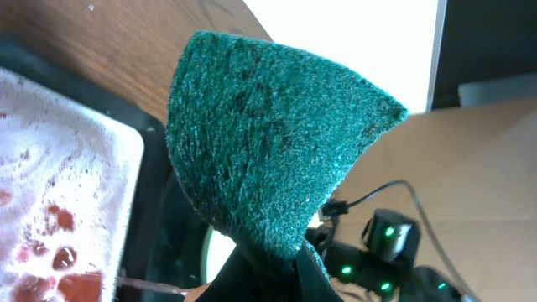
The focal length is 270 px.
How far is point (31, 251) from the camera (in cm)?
18.9
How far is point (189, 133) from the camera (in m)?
0.074
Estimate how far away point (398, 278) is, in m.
0.394
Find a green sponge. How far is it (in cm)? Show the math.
Pixel: (278, 116)
Edge pixels: (177, 68), (333, 189)
Size in the image = √((333 − 177)² + (189 − 68)²) = 197 px
Physical size ≈ 5.4 cm
Depth = focal length × physical size / size in the image = 270 × 5.4 / 197 = 7.4 cm
